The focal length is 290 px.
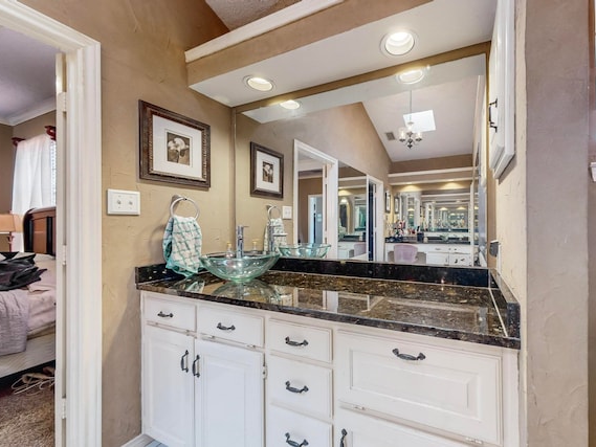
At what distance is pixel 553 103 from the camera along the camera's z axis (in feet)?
2.14

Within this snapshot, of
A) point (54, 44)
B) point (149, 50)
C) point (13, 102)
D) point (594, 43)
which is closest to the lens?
point (594, 43)

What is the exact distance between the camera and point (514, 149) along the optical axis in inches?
30.3

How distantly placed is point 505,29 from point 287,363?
4.24ft

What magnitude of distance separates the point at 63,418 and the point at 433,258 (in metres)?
1.87

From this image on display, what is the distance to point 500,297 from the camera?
101cm

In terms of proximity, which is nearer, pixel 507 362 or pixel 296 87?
pixel 507 362

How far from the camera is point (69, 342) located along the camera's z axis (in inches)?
52.0

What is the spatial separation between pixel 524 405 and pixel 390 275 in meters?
0.84

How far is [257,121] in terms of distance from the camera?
2069 millimetres

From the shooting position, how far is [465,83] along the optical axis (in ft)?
4.58

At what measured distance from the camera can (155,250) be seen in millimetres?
1621

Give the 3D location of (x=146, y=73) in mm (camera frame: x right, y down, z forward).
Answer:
(-790, -784, 1555)

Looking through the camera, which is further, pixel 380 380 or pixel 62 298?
pixel 62 298

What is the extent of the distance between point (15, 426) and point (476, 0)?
10.2 feet

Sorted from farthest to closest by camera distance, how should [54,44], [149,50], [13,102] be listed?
[13,102] → [149,50] → [54,44]

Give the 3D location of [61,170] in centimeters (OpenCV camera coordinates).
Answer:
(-105, -24, 134)

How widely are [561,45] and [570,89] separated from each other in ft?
0.35

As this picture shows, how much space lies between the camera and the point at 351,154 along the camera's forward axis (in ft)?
5.73

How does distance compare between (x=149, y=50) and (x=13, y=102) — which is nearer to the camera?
(x=149, y=50)

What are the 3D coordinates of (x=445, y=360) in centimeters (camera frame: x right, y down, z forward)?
(43, 40, 83)

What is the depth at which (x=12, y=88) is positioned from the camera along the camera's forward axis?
328 cm

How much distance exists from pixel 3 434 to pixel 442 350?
2.36 metres
